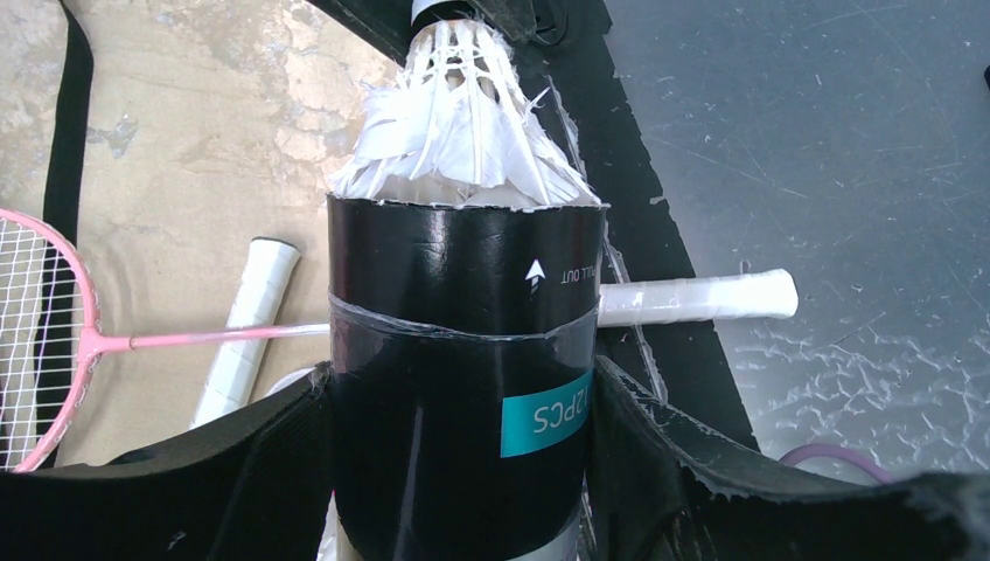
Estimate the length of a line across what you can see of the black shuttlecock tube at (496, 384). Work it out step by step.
Actual size ≈ 5.7 cm
Opposite edges: (332, 377), (588, 388)
Size in pixels = √((588 − 332)² + (388 − 377)²) = 256 px
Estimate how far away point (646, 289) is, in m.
0.302
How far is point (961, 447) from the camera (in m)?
0.296
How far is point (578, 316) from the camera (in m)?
0.105
